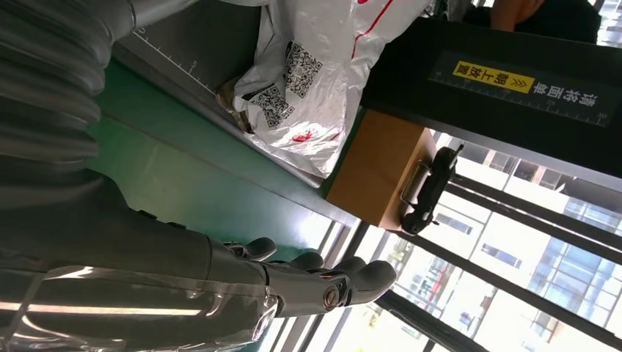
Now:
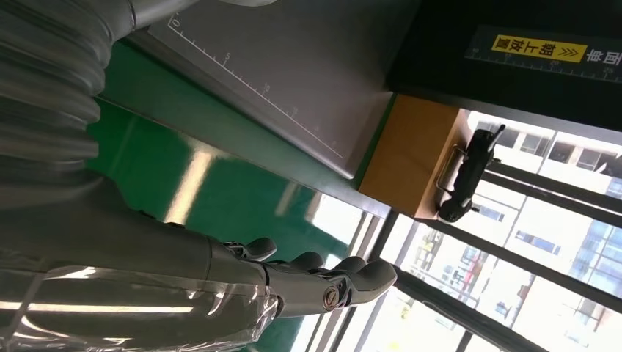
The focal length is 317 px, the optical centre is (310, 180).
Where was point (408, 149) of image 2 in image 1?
[375, 162]
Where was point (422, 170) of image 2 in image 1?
[388, 183]
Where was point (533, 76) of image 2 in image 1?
[488, 102]
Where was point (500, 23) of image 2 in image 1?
[462, 50]
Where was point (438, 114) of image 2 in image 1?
[405, 131]
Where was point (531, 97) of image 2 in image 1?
[485, 121]
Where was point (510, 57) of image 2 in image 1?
[469, 83]
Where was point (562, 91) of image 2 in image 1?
[512, 118]
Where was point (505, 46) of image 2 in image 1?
[464, 72]
